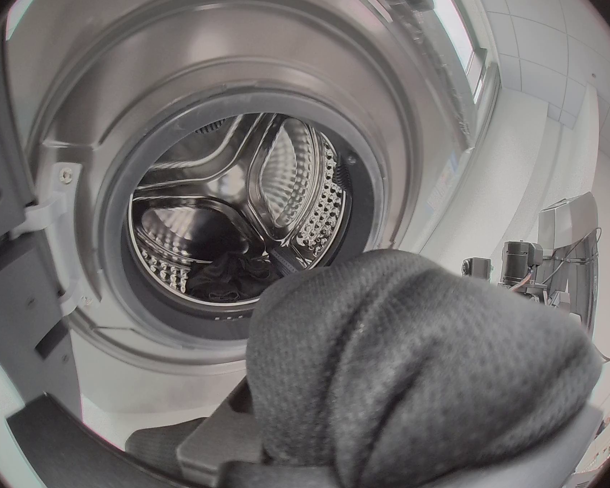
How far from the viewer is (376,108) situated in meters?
0.153

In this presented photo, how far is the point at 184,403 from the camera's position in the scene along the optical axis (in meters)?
0.274

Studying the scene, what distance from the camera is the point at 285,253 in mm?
525

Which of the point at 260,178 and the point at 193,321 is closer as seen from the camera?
the point at 193,321

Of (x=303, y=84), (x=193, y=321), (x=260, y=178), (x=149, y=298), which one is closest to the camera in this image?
(x=303, y=84)

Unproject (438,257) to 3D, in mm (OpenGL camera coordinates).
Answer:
(1604, -161, -1961)

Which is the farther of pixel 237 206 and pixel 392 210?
pixel 237 206

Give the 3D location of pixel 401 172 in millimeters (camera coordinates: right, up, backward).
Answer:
(126, 93, -220)

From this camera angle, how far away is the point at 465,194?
1.710 metres

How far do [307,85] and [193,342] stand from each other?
0.294 metres

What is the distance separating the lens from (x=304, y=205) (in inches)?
21.35

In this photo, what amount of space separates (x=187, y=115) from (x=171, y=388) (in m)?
0.384

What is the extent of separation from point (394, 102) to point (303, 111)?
4.26 inches

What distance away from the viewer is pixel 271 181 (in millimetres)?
453

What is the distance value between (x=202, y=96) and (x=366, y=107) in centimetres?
14.2

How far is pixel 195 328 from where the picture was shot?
0.217 metres

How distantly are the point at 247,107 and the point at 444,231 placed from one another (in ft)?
8.090

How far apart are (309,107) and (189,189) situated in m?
0.338

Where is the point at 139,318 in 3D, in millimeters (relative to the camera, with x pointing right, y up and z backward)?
(-165, -74, -139)

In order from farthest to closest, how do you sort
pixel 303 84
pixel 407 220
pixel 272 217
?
pixel 272 217 → pixel 407 220 → pixel 303 84

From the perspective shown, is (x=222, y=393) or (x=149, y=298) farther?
(x=222, y=393)

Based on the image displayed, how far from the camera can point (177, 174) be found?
12.73 inches

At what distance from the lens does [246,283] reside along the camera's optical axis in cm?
38.2
